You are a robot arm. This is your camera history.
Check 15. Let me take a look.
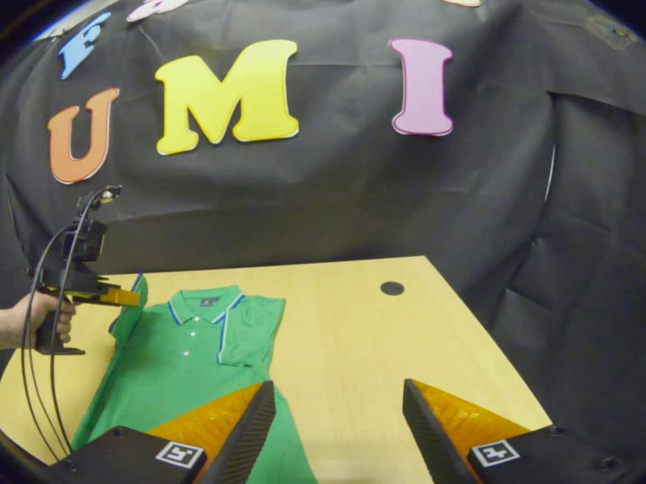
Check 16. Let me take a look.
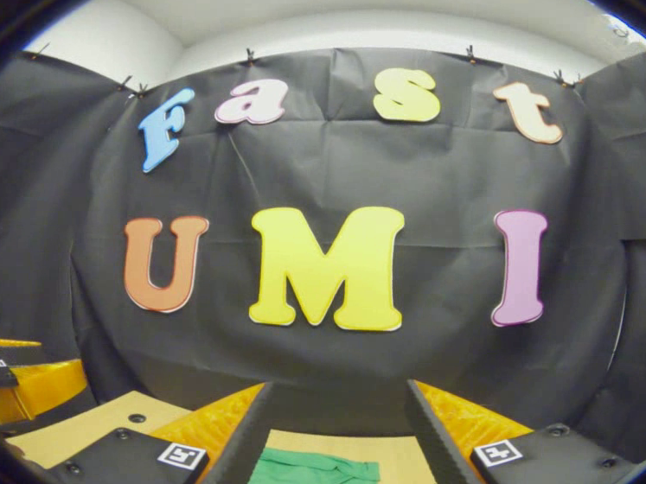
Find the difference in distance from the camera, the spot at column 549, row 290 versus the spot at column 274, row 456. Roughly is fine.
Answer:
70 mm
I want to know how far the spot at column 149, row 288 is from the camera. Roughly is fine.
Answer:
642 mm
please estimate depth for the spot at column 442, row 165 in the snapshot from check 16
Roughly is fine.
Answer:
636 mm
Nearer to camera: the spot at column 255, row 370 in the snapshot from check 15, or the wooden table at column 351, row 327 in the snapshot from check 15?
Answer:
The spot at column 255, row 370 in the snapshot from check 15
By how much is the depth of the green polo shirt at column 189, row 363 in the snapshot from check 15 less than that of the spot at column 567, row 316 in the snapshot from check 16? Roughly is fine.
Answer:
92 mm
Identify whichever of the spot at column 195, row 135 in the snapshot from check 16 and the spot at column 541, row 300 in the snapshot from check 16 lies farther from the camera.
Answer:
The spot at column 195, row 135 in the snapshot from check 16
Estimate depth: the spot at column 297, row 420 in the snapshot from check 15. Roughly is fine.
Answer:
297 mm
